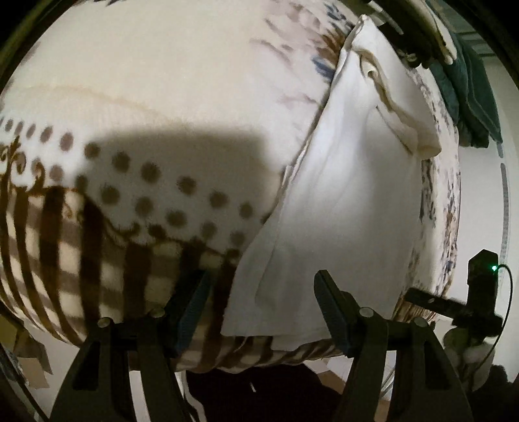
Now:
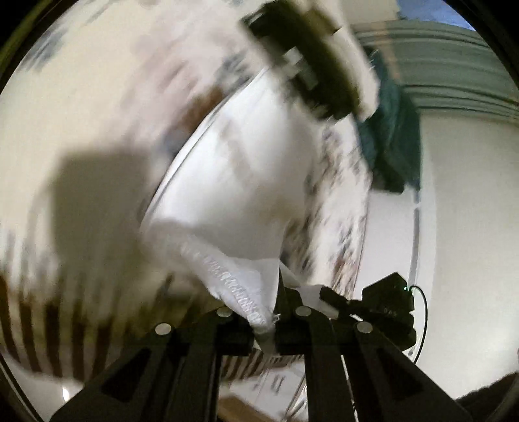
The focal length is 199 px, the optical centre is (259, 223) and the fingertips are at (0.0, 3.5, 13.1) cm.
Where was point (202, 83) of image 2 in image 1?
[322, 24]
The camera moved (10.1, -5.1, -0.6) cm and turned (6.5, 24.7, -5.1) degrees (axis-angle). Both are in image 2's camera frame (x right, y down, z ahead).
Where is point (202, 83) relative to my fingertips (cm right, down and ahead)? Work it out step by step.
Match in image 1: (322, 24)
Lens distortion: too large to triangulate
Estimated depth ~ 19.2 cm
Right of the camera ~ -7.0 cm
Down from the camera ~ -17.1 cm
Offset = (right, down, depth) - fingertips = (-7.0, -17.1, 19.2) - (0.0, 3.5, 13.1) = (-7.0, -20.6, 6.1) cm
Between the fingers? no
